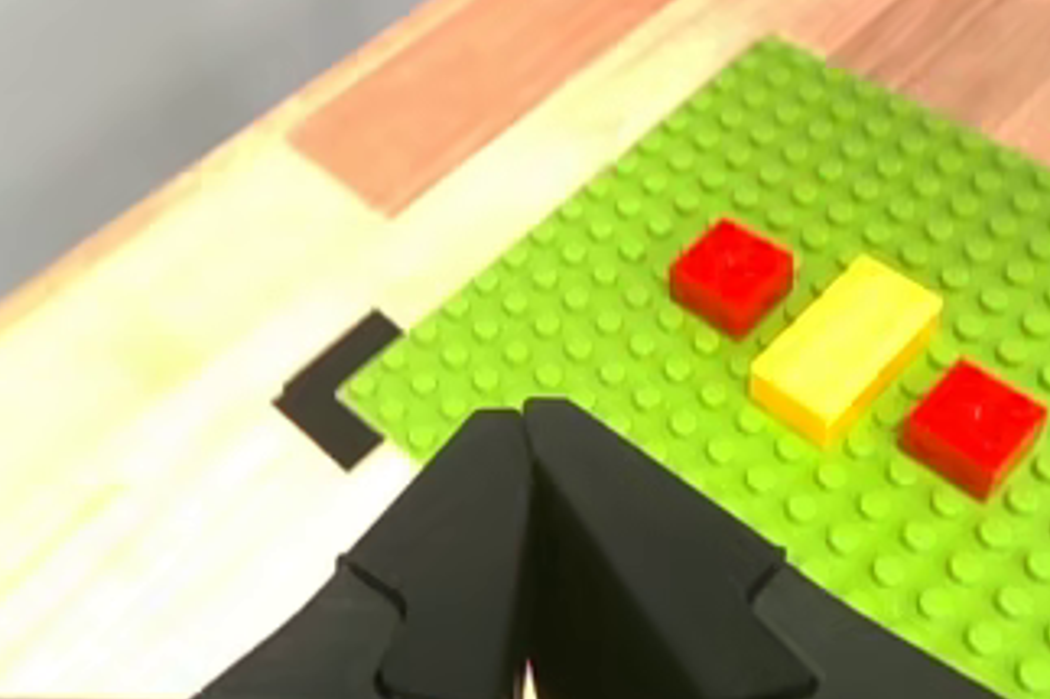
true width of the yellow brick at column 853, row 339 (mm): 36
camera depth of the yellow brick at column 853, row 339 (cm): 43.1
